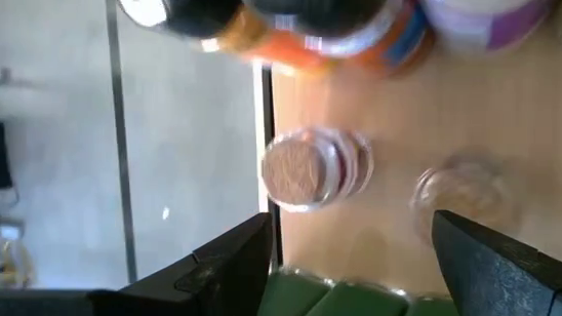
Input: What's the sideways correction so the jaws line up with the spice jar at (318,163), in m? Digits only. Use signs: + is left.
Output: +0.013
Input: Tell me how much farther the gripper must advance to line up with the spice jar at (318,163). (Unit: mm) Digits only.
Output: 35
